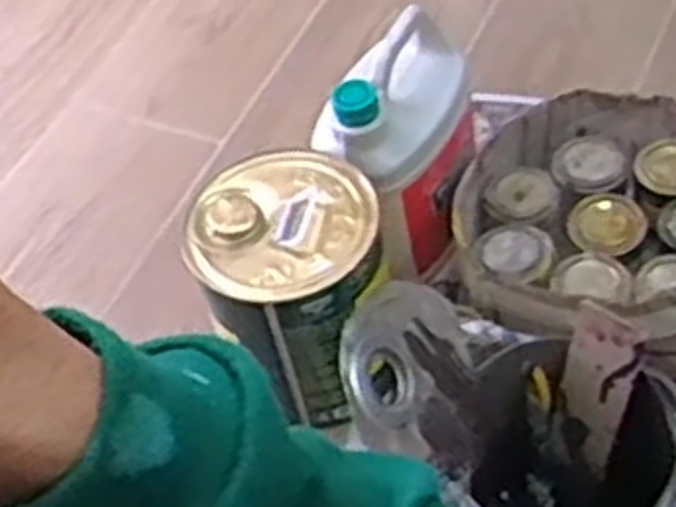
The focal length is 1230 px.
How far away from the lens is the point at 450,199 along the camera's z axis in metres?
1.15

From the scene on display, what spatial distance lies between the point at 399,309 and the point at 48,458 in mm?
630

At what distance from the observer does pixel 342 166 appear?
3.508 ft

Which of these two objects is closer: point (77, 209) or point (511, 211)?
point (511, 211)

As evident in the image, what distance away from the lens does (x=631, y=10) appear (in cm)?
149.1

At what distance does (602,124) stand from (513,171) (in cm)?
13.8

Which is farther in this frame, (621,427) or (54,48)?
(54,48)

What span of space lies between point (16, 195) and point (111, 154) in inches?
5.95

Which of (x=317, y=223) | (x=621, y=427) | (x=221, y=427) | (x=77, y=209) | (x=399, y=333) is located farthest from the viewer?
(x=77, y=209)

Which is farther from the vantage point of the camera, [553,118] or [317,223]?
[553,118]

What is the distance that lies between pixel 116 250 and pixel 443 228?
41.2 cm

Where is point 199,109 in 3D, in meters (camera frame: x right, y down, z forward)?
(-0.162, -0.170, 1.471)

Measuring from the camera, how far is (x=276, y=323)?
3.314 feet

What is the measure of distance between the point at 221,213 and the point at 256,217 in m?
0.03

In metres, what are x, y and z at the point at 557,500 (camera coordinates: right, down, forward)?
(0.180, 0.203, 1.003)

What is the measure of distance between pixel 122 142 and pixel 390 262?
15.75 inches

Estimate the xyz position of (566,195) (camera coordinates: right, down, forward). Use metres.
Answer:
(0.222, -0.056, 1.185)

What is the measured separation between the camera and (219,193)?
42.33 inches

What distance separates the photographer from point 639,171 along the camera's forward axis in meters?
1.21

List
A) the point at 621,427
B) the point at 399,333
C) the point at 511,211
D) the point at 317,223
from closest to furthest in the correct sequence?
the point at 399,333
the point at 621,427
the point at 317,223
the point at 511,211

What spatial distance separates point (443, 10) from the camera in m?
1.59

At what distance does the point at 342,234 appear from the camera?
1.02 meters

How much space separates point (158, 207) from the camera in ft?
4.51
